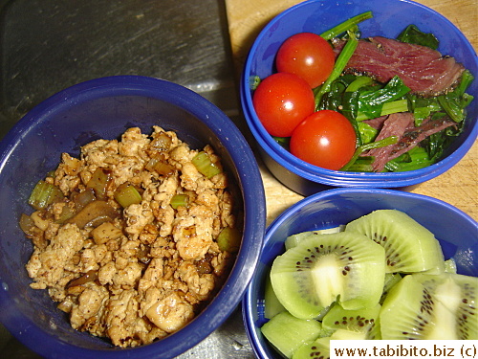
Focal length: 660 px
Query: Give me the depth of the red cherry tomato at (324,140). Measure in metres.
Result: Somewhere near 0.283 m.
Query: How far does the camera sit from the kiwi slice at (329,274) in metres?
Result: That's 0.255 m.
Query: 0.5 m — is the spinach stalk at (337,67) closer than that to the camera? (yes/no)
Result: yes
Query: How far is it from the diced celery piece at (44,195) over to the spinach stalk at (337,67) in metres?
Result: It comes to 0.147 m.
